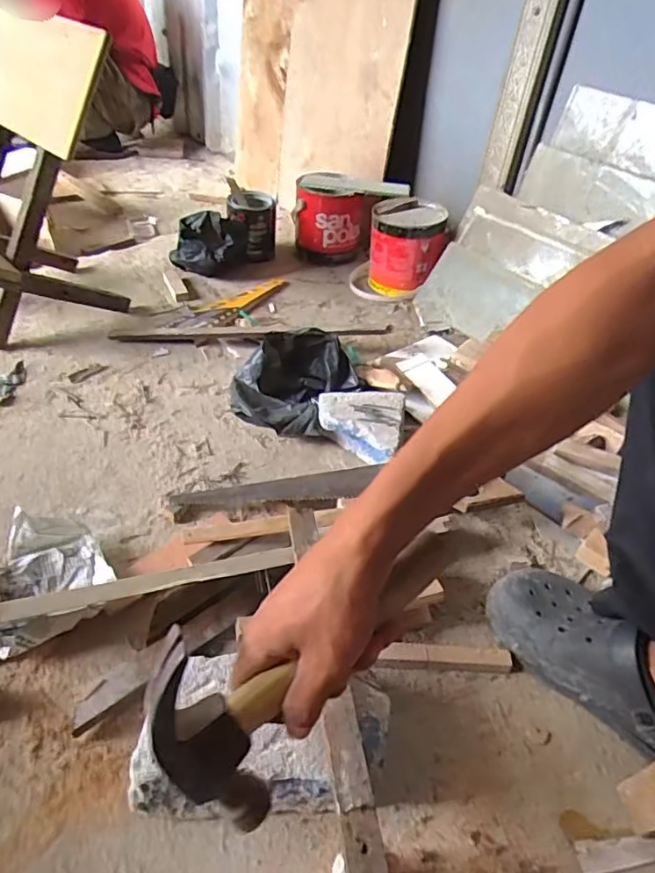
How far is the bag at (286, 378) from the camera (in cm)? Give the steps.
Edge pixels: (230, 385), (359, 385)
Actual span ≈ 19.8 cm
Apparent span = 359 - 230 = 129 px
Focal length ≈ 570 px
Depth = focal length × actual span / apparent span = 570 × 19.8 / 129 = 87.5 cm
